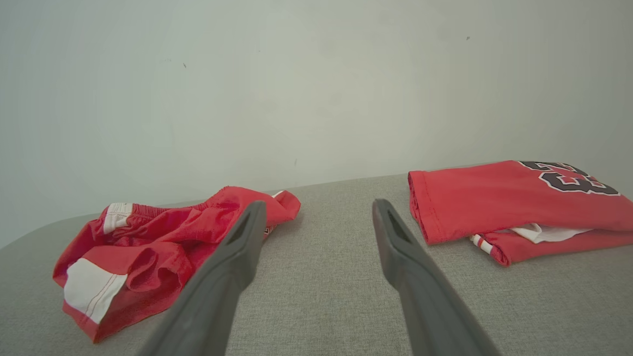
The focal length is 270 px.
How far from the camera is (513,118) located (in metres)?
0.55

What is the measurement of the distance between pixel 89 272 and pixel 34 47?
680 mm

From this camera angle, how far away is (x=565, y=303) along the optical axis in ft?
0.62

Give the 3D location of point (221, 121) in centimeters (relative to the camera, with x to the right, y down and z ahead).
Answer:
(-21.5, -12.8, 62.7)

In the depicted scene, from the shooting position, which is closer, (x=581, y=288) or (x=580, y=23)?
(x=581, y=288)

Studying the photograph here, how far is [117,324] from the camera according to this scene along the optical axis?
24.0cm

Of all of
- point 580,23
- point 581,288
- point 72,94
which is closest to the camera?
point 581,288

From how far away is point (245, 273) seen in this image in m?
0.09

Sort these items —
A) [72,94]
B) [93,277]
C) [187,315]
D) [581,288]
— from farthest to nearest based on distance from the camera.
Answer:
[72,94] → [93,277] → [581,288] → [187,315]

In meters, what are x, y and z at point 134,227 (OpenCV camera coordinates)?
(-0.205, 0.056, 0.303)

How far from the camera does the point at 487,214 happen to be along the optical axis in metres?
0.26

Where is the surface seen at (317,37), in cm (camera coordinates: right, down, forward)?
(0.2, -27.7, 55.0)

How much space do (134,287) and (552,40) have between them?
2.511 feet

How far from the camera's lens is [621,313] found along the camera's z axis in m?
0.17

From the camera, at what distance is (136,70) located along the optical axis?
2.003 feet

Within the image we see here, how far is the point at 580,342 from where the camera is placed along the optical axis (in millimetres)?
161

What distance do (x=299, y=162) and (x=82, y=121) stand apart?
534 mm

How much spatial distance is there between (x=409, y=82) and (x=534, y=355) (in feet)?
1.67

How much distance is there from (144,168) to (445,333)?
2.573 feet

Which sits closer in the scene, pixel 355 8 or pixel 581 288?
pixel 581 288

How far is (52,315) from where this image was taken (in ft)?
0.90

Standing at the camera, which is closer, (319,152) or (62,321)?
(62,321)

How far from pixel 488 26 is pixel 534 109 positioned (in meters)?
0.20
